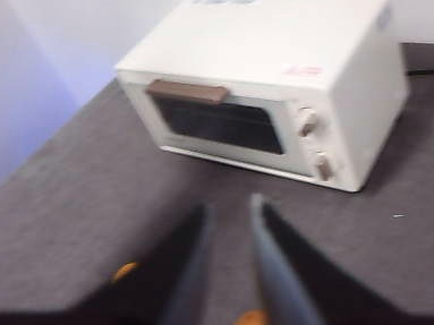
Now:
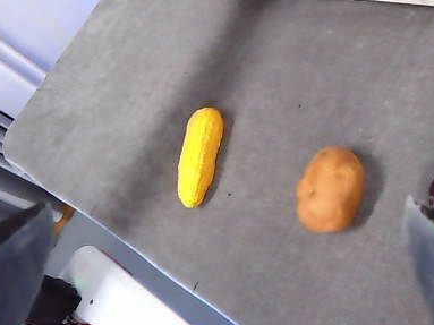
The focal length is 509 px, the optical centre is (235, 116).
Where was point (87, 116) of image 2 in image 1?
[5, 261]
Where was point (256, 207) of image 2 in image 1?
out of view
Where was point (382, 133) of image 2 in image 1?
hidden
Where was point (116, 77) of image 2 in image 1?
[43, 224]
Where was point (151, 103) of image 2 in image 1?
[76, 254]
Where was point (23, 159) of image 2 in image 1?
out of view
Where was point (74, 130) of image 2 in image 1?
out of view
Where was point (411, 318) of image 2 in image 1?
out of view
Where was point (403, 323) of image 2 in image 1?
out of view
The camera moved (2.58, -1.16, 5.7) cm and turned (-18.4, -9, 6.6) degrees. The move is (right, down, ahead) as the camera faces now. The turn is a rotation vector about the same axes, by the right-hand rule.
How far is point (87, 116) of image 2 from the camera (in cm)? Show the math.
In image 1: (5, 261)
Lens distortion: small
Without the rotation = (5, 261) rotated by (18.4, 9, -6.6) degrees = (111, 109)
Shift in x = 111 - 87 = 24 px
Pixels from centre = 111 - 235 = -124 px
Depth = (focal length * move right - pixels from centre * move ahead) / shift = (509 * 2.58 - (-124) * 5.7) / 24 = (1313.22 - (-706.8)) / 24 = 2020.02 / 24 = 84.2 cm
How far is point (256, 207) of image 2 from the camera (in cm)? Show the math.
In image 1: out of view, so can't triangulate
Estimated depth ~ 59.4 cm
